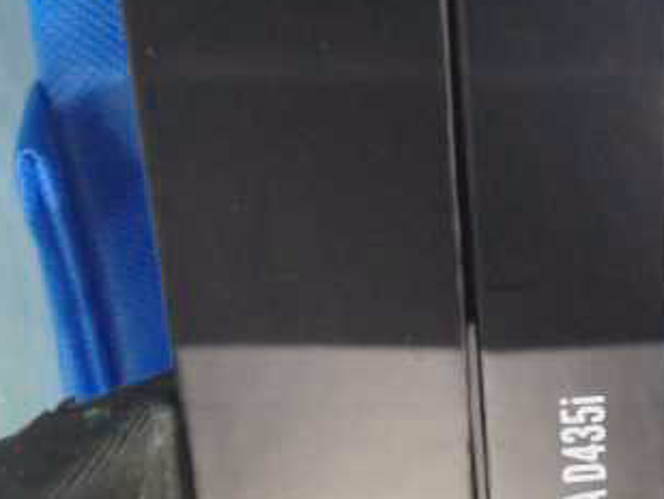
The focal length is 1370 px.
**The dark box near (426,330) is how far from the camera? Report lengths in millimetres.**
about 142 mm

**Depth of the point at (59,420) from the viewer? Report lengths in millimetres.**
about 137 mm

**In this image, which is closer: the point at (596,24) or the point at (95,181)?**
the point at (596,24)

